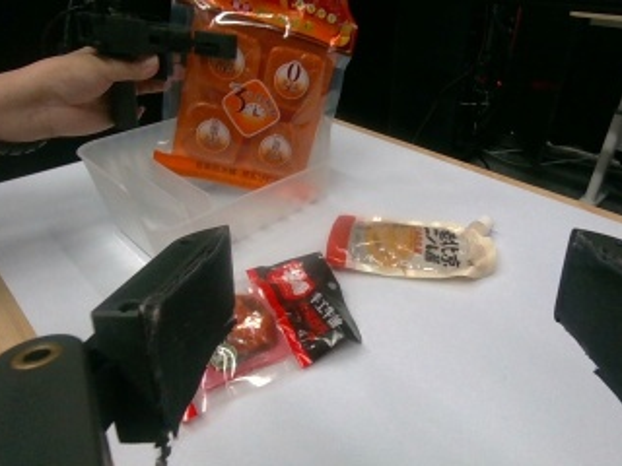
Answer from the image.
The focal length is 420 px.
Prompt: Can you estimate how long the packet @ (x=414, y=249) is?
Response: 16.2 centimeters

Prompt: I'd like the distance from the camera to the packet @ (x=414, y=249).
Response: 40.5 centimeters

